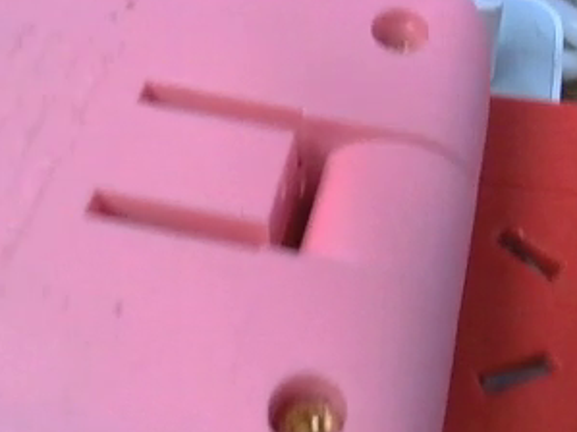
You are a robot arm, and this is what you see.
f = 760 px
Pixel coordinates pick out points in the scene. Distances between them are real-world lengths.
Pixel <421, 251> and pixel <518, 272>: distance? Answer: roughly 0.019 m
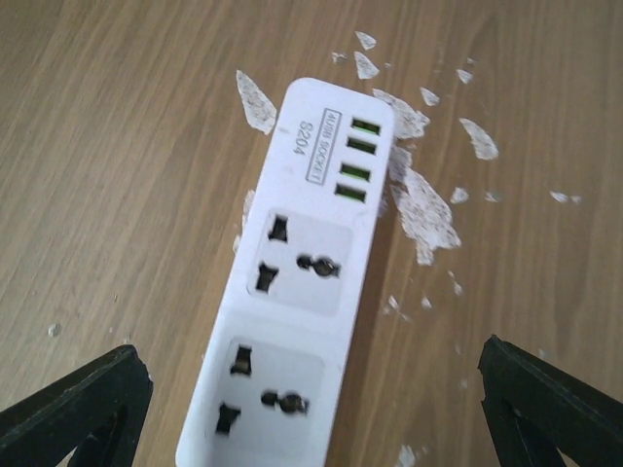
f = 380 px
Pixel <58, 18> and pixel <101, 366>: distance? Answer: roughly 0.186 m
